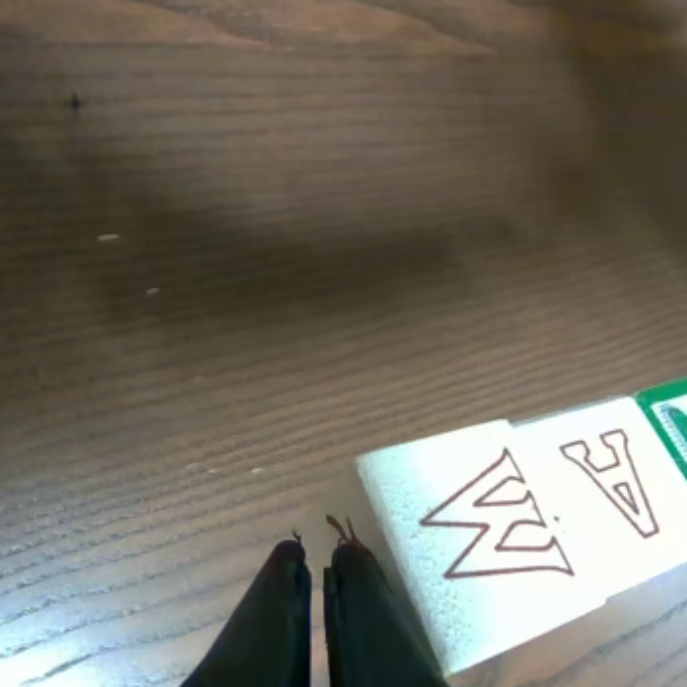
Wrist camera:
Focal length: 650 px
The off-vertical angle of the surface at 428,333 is 90 deg.
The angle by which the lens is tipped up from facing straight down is 33 deg.
